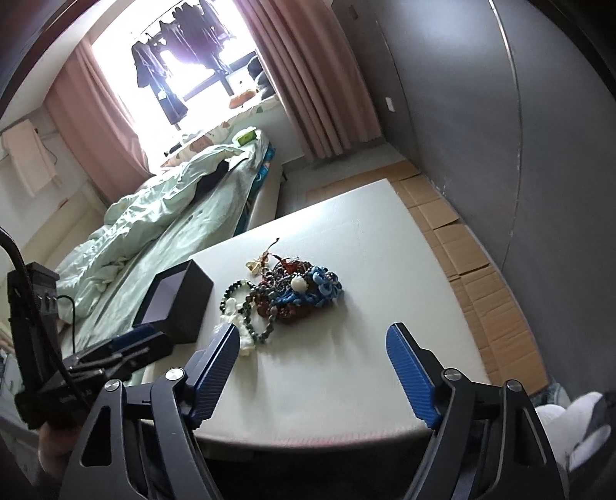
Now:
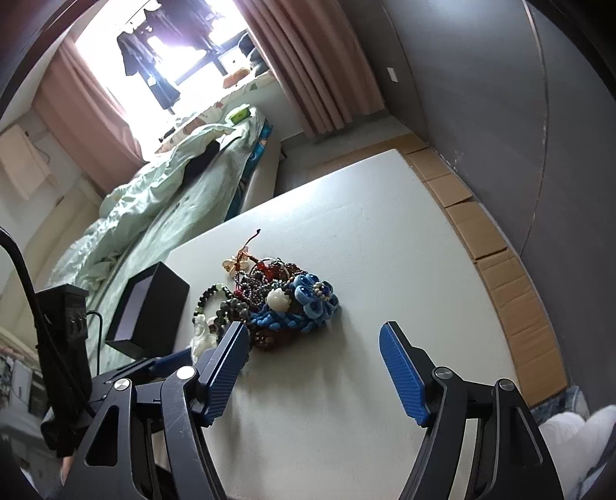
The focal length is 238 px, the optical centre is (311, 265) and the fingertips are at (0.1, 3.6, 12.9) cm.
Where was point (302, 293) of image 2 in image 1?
[318, 276]
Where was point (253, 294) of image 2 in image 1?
[276, 284]
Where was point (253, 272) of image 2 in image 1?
[277, 268]
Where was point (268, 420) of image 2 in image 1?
[289, 373]
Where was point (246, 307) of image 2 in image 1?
[272, 291]
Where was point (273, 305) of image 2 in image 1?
[296, 287]
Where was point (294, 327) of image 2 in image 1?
[311, 301]
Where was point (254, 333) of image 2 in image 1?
[279, 309]
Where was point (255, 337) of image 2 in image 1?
[280, 312]
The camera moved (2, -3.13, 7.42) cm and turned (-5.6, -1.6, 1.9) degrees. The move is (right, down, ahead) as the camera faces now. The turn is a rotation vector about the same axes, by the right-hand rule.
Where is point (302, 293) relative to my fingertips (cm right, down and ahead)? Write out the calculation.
Match in image 1: (318, 276)
Lens distortion: small
With the camera's turn undone = (318, 276) rotated by (5.6, 1.6, -1.9) degrees = (325, 252)
Parallax in y = 252 - 293 = -41 px
Pixels from centre = 252 - 265 = -13 px
Depth = (focal length * move down - pixels from centre * move ahead) / parallax = (238 * (-3.13) - (-13) * 7.42) / (-41) = (-744.94 - (-96.46)) / (-41) = -648.48 / (-41) = 15.8 cm
Right of the camera = (x - centre x) * depth / focal length = (302 - 311) * 15.8 / 238 = -0.6 cm
Down from the camera = (y - centre y) * depth / focal length = (293 - 265) * 15.8 / 238 = 1.9 cm
From the fingertips = (right, down, depth) - fingertips = (-0.6, 1.9, 15.8) - (0.1, 3.6, 12.9) = (-0.7, -1.7, 2.9) cm
Is that point where the fingertips would close? no
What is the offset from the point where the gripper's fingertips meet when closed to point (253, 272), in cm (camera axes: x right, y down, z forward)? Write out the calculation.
Match in image 1: (277, 268)
Lens distortion: small
With the camera's turn undone = (277, 268) rotated by (5.6, 1.6, -1.9) degrees = (283, 246)
Parallax in x = 283 - 253 = 30 px
Pixels from centre = 283 - 311 = -28 px
Depth = (focal length * move right - pixels from centre * move ahead) / parallax = (238 * 2 - (-28) * 7.42) / 30 = (476 - (-207.76)) / 30 = 683.76 / 30 = 22.8 cm
Right of the camera = (x - centre x) * depth / focal length = (253 - 311) * 22.8 / 238 = -5.6 cm
Down from the camera = (y - centre y) * depth / focal length = (272 - 265) * 22.8 / 238 = 0.7 cm
From the fingertips = (right, down, depth) - fingertips = (-5.6, 0.7, 22.8) - (0.1, 3.6, 12.9) = (-5.7, -2.9, 9.9) cm
Is that point where the fingertips would close? no
